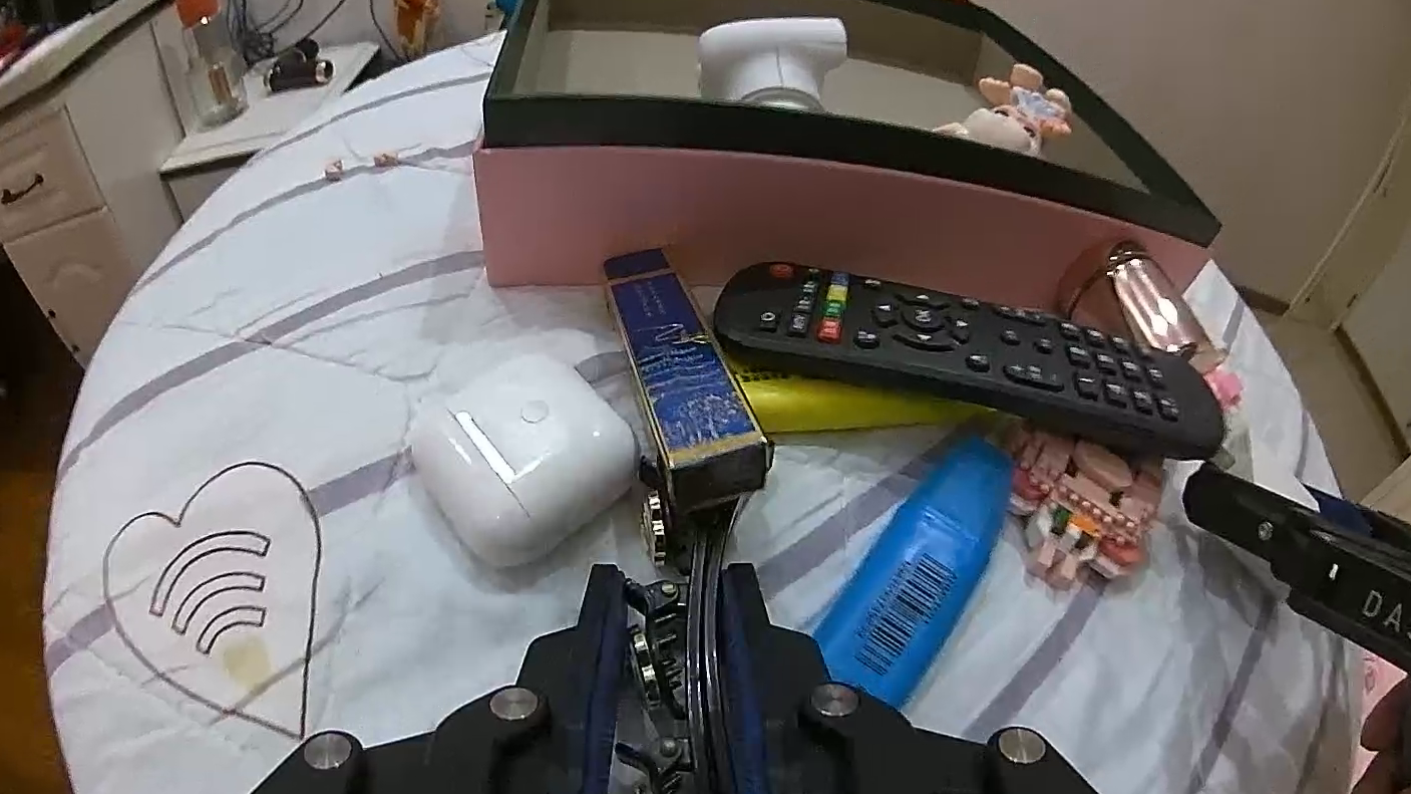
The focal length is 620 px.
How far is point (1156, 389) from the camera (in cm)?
12.8
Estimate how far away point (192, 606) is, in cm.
10.4
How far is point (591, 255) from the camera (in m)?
0.17
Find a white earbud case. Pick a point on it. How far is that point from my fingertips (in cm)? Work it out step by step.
Where the fingertips would meet: at (664, 586), depth ≈ 13.1 cm
White earbud case: at (524, 467), depth ≈ 12.0 cm
Ahead = object depth − fingertip depth = 12.0 − 13.1 = -1.1 cm
Right of the fingertips ≈ -2.8 cm
Down from the fingertips ≈ -2.6 cm
Distance = √(ahead² + right² + down²) = √((-1.1)² + (-2.8)² + (-2.6)²) = 4.0 cm
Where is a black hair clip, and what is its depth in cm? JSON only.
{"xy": [680, 728], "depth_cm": 10.3}
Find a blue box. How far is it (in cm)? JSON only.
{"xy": [685, 376], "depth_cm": 12.9}
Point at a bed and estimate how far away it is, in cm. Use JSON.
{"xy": [299, 325], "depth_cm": 15.3}
